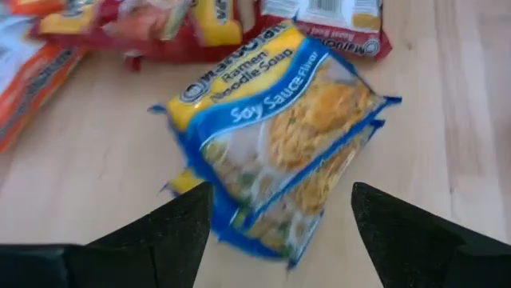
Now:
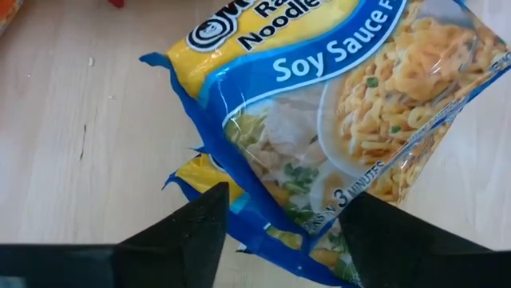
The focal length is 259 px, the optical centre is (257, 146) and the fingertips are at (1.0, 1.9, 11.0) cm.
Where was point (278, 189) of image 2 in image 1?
[231, 188]
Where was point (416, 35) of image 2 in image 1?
[320, 91]
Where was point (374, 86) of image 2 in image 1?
[293, 122]
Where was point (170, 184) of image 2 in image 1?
[163, 191]
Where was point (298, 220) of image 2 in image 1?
[242, 207]
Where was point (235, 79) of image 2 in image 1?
[208, 121]
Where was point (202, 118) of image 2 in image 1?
[186, 145]
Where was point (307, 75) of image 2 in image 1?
[251, 118]
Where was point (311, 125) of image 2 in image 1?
[254, 148]
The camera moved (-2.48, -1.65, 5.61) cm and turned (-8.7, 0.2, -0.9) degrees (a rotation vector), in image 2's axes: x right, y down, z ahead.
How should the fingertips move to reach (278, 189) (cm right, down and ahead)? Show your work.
Match in image 1: (231, 188)
Lens distortion: small
Without the rotation = (231, 188) rotated by (8.7, -0.2, 0.9) degrees = (230, 148)
Disparity in x = 230 − 278 = -48 px
Pixels from centre = 230 − 257 = -27 px
Depth = (focal length × move right − pixels from centre × move ahead) ÷ disparity = (259 × (-2.48) − (-27) × 5.61) ÷ (-48) = (-642.32 − (-151.47)) ÷ (-48) = -490.85 ÷ (-48) = 10.2 cm
Right of the camera = (x − centre x) × depth ÷ focal length = (278 − 257) × 10.2 ÷ 259 = 0.8 cm
Down from the camera = (y − centre y) × depth ÷ focal length = (189 − 146) × 10.2 ÷ 259 = 1.7 cm
Offset = (right, down, depth) − fingertips = (0.8, 1.7, 10.2) − (1.0, 1.9, 11.0) = (-0.2, -0.2, -0.8) cm
Between the fingers? yes
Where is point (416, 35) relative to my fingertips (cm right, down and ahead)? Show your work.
Match in image 1: (320, 91)
Lens distortion: small
Without the rotation = (320, 91) rotated by (8.7, -0.2, 0.9) degrees = (323, 49)
Disparity in x = 323 − 416 = -93 px
Pixels from centre = 323 − 257 = 66 px
Depth = (focal length × move right − pixels from centre × move ahead) ÷ disparity = (259 × (-2.48) − 66 × 5.61) ÷ (-93) = (-642.32 − 370.26) ÷ (-93) = -1012.58 ÷ (-93) = 10.9 cm
Right of the camera = (x − centre x) × depth ÷ focal length = (416 − 257) × 10.9 ÷ 259 = 6.7 cm
Down from the camera = (y − centre y) × depth ÷ focal length = (35 − 146) × 10.9 ÷ 259 = -4.7 cm
Offset = (right, down, depth) − fingertips = (6.7, -4.7, 10.9) − (1.0, 1.9, 11.0) = (5.7, -6.6, -0.1) cm
Between the fingers? no
